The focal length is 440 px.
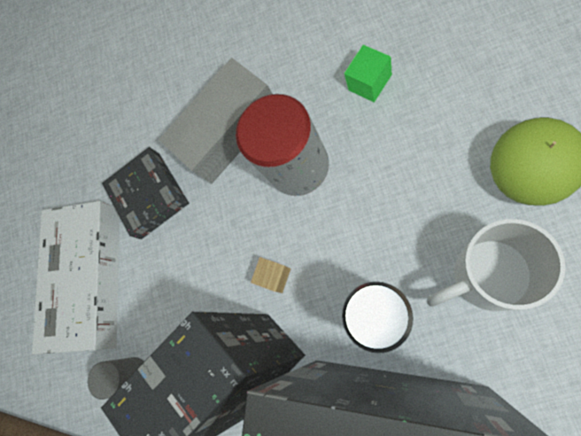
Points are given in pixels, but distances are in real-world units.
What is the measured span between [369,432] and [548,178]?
0.895ft

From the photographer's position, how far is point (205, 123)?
496 mm

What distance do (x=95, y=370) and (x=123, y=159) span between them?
267 millimetres

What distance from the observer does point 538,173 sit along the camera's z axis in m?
0.379

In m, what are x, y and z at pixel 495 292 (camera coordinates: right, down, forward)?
(0.200, 0.073, 0.428)

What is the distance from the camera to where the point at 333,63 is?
0.531m

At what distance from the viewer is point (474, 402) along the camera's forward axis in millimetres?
315

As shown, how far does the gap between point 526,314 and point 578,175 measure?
137mm

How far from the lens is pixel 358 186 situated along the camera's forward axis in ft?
1.608

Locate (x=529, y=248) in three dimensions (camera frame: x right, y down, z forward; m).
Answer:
(0.217, 0.028, 0.398)

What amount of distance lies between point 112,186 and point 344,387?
381mm

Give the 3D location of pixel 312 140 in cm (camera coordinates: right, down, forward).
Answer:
(2.0, -7.3, 41.4)

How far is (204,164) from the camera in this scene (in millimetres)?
497

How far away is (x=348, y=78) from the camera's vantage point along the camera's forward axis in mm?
487

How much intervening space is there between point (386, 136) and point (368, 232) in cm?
11.1

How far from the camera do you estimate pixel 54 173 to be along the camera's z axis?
60.3 centimetres

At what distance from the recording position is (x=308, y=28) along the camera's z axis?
1.807ft

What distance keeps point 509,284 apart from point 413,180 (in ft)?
0.466
